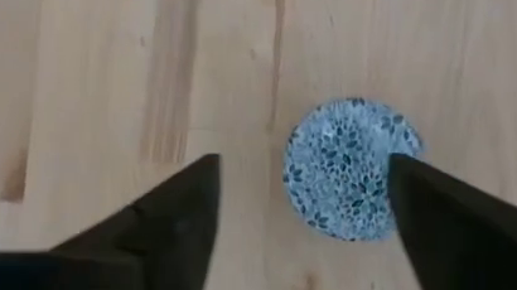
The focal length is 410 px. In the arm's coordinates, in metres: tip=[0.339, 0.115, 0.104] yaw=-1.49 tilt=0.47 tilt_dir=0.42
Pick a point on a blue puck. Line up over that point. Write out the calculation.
Blue puck: pixel (351, 169)
Where the gripper would land: (314, 157)
Gap right in the picture ≈ 0.016 m
Gap up in the picture ≈ -0.005 m
Picture right, in the arm's axes = (cos(yaw), sin(yaw)) = (cos(-1.49), sin(-1.49)) = (0.081, -0.997)
Picture up, in the arm's axes = (-sin(yaw), cos(yaw)) = (0.997, 0.081)
Move = gap right × picture right + gap up × picture up = 0.016 × (0.081, -0.997) + (-0.005) × (0.997, 0.081) = (-0.004, -0.016) m
Target = tip + move = (0.339, 0.115) + (-0.004, -0.016) = (0.335, 0.099) m
Length of the move = √((-0.004)² + (-0.016)²) = 0.016 m
Lined up before the move (within 0.02 m)? 0.016 < 0.02, so yes
